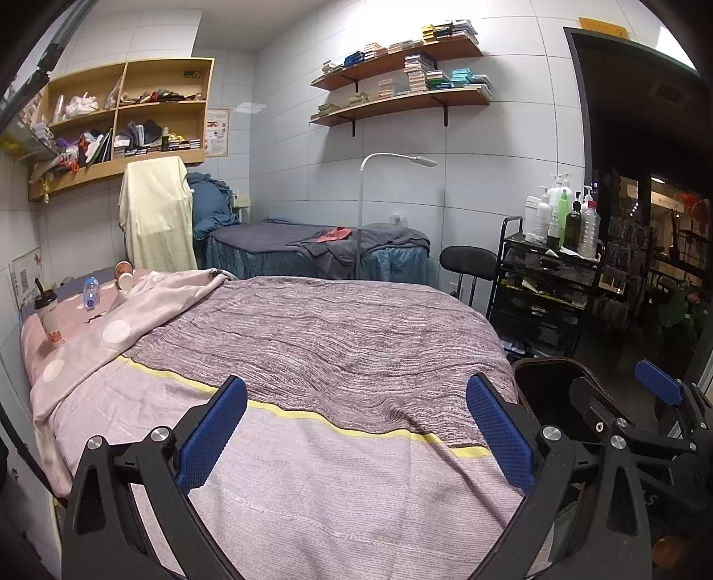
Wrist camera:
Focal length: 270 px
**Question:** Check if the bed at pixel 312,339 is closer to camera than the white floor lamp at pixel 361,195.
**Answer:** Yes

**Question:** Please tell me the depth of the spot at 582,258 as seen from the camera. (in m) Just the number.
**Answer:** 0.599

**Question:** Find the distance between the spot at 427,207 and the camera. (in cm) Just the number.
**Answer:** 144.3

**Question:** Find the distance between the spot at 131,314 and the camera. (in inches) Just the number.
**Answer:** 17.9

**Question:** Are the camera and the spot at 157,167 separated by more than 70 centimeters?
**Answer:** Yes

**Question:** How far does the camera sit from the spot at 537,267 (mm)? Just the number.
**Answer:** 704

